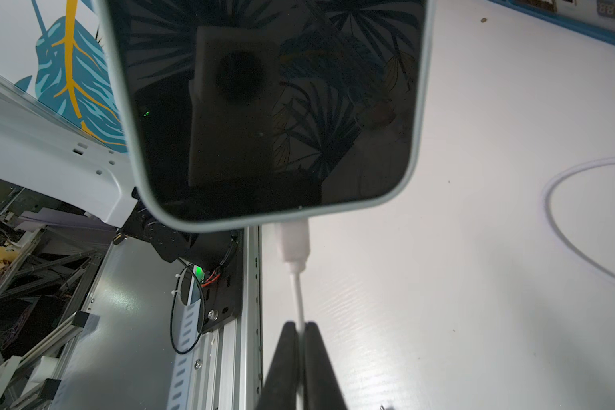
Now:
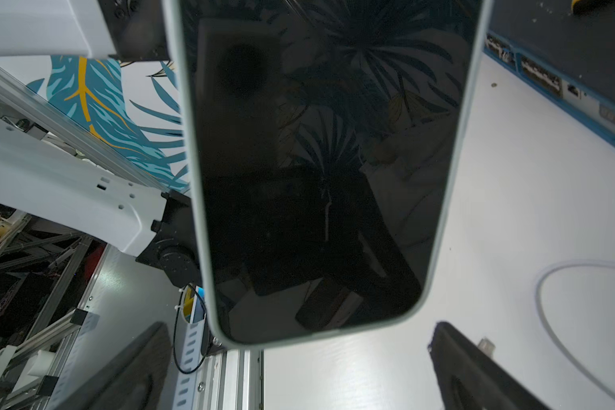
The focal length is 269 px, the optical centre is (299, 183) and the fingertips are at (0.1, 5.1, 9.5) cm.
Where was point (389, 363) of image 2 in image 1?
[391, 306]
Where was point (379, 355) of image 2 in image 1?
[380, 301]
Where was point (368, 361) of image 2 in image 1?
[369, 310]
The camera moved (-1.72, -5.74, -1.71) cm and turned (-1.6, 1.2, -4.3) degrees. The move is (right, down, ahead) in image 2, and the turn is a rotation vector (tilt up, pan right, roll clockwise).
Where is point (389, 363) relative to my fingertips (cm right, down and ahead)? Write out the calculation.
Match in image 1: (391, 306)
Lens distortion: small, but non-square pixels can throw off triangulation
Depth by eye ~ 23.8 cm
Right of the camera ~ 8.0 cm
Down from the camera ~ 14.9 cm
Offset = (right, down, depth) - fingertips = (8.0, 14.9, 23.8) - (0.1, 5.1, 9.5) = (7.9, 9.8, 14.3) cm
Between the fingers? no
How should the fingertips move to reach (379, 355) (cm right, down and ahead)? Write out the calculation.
Match in image 1: (380, 301)
Lens distortion: small, but non-square pixels can throw off triangulation
Depth by eye ~ 24.5 cm
Right of the camera ~ 7.3 cm
Down from the camera ~ 14.6 cm
Offset = (right, down, depth) - fingertips = (7.3, 14.6, 24.5) - (0.1, 5.1, 9.5) = (7.2, 9.5, 15.0) cm
Between the fingers? no
